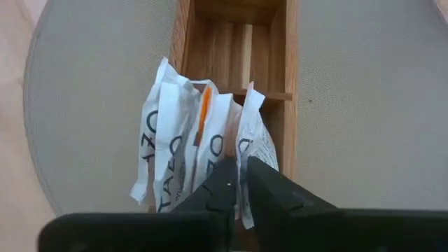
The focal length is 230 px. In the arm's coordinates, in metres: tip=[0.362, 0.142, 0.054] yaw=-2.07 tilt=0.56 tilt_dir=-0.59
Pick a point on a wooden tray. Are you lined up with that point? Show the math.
Wooden tray: pixel (288, 84)
Where the gripper would land: (231, 168)
Offset right in the image ~ 0.030 m
Offset up in the image ~ 0.049 m
Image right, in the arm's axes = (cos(yaw), sin(yaw)) = (cos(-2.07), sin(-2.07)) = (-0.479, -0.878)
Image up, in the arm's axes = (-sin(yaw), cos(yaw)) = (0.878, -0.479)
Move = offset right * image right + offset up * image up = 0.030 * (-0.479, -0.878) + 0.049 * (0.878, -0.479) = (0.029, -0.050) m
Goal = tip + move = (0.362, 0.142) + (0.029, -0.050) = (0.391, 0.092) m
Distance to move = sqrt(0.029**2 + (-0.050)**2) = 0.058 m
Lined up (within 0.02 m)? 0.058 >= 0.02, so no
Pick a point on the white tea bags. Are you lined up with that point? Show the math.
White tea bags: pixel (171, 161)
Where the gripper would land: (231, 168)
Offset right in the image ~ -0.032 m
Offset up in the image ~ 0.001 m
Image right, in the arm's axes = (cos(yaw), sin(yaw)) = (cos(-2.07), sin(-2.07)) = (-0.479, -0.878)
Image up, in the arm's axes = (-sin(yaw), cos(yaw)) = (0.878, -0.479)
Move = offset right * image right + offset up * image up = -0.032 * (-0.479, -0.878) + 0.001 * (0.878, -0.479) = (0.016, 0.028) m
Goal = tip + move = (0.362, 0.142) + (0.016, 0.028) = (0.378, 0.170) m
Distance to move = sqrt(0.016**2 + 0.028**2) = 0.032 m
Lined up (within 0.02 m)? 0.032 >= 0.02, so no
